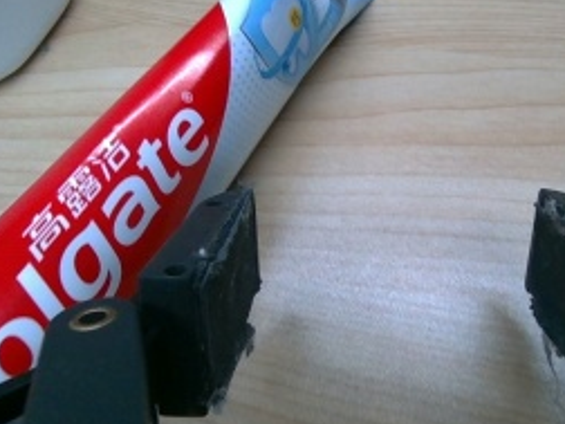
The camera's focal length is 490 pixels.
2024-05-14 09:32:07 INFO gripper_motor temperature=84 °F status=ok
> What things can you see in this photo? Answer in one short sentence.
A red and white Colgate tube lies on a light wood-grain surface, with black gripper jaws in front and part of a pale object in the top left corner.
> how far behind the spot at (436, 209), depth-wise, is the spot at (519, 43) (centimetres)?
Around 2.7 cm.
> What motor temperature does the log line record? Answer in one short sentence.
The log line records a motor temperature of 84 °F.
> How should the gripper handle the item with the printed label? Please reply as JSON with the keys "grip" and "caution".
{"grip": "close the jaws gently across its narrow side", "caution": "avoid squeezing hard, as the contents could be pushed out"}
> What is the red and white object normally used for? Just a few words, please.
Cleaning teeth
